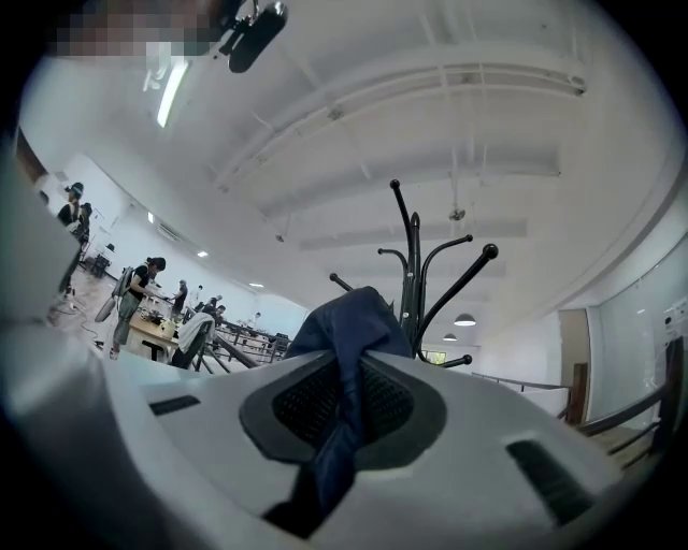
(1) Given 0.9 m, is pixel 447,145 nearer the camera than that?
Solution: No.
(2) Given 5 m, is pixel 276,197 nearer the camera than that?
Solution: Yes.
(3) Given 5 m, is pixel 421,205 nearer the camera than that?
Solution: Yes.
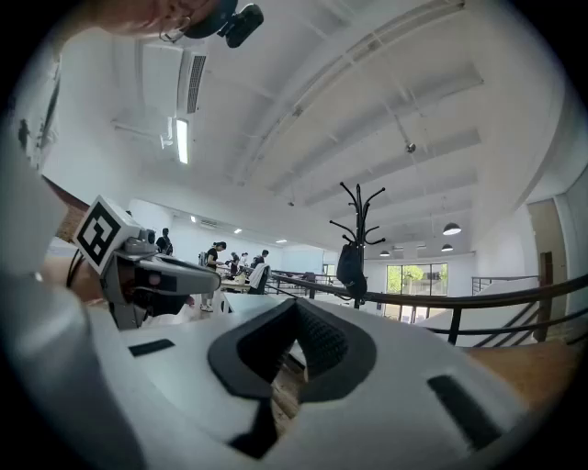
(4) Given 2 m, is pixel 201,160 nearer the camera than that?
Solution: No.
(5) Given 3.7 m, is pixel 331,137 nearer the camera than that?
Solution: Yes.
(6) Given 1 m, is pixel 347,163 nearer the camera than that?
Solution: No.
